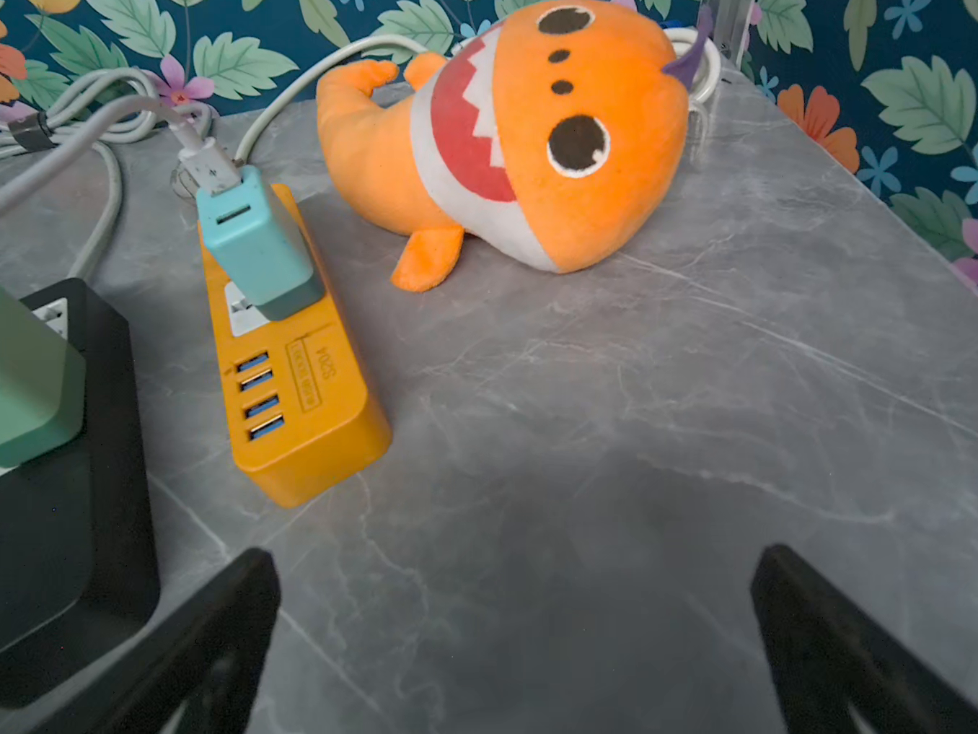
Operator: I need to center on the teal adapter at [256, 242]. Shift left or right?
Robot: left
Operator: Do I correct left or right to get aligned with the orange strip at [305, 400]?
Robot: left
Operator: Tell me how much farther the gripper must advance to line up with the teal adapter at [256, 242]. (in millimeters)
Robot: 95 mm
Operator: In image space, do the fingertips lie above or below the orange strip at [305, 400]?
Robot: below
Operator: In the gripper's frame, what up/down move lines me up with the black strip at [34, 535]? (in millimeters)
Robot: down: 44 mm
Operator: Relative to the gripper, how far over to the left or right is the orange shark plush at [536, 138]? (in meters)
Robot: right: 0.011 m
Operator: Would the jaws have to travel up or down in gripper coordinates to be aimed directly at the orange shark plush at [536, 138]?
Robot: up
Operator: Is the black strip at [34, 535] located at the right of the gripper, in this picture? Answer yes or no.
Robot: no
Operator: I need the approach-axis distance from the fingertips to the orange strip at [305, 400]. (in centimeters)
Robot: 7.6 cm
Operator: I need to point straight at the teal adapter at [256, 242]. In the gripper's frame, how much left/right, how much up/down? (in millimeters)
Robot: left: 87 mm, up: 29 mm
